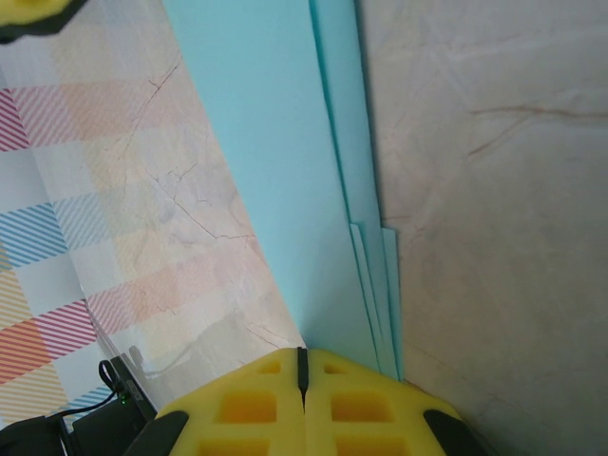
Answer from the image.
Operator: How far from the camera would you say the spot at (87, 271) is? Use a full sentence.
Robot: From the lens, the spot at (87, 271) is about 441 mm away.
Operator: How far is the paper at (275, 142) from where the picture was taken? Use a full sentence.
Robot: Looking through the camera, the paper at (275, 142) is about 76 mm away.
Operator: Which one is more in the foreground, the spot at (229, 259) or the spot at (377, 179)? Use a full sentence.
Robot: In the depth comparison of the spot at (229, 259) and the spot at (377, 179), the closer one is the spot at (377, 179).
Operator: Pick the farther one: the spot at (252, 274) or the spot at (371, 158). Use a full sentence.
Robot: Of the spot at (252, 274) and the spot at (371, 158), the one farther from the camera is the spot at (252, 274).
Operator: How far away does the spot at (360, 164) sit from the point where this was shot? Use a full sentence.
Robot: The camera is separated from the spot at (360, 164) by 62 mm.
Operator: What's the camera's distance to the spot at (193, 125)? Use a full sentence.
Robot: Along the camera's viewing axis, the spot at (193, 125) is 108 mm out.
